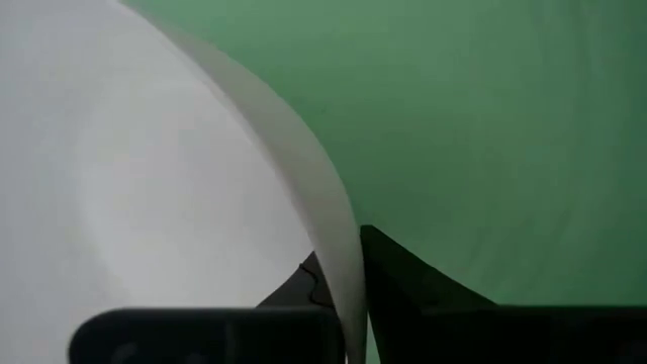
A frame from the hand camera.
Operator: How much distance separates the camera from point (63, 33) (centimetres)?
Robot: approx. 10.4 centimetres
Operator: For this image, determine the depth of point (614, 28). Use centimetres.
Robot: approx. 8.8 centimetres
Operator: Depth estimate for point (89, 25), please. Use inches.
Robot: approx. 4.0 inches
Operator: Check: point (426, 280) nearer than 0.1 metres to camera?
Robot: yep
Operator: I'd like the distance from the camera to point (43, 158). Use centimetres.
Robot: approx. 12.3 centimetres
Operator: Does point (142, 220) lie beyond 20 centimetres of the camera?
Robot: nope
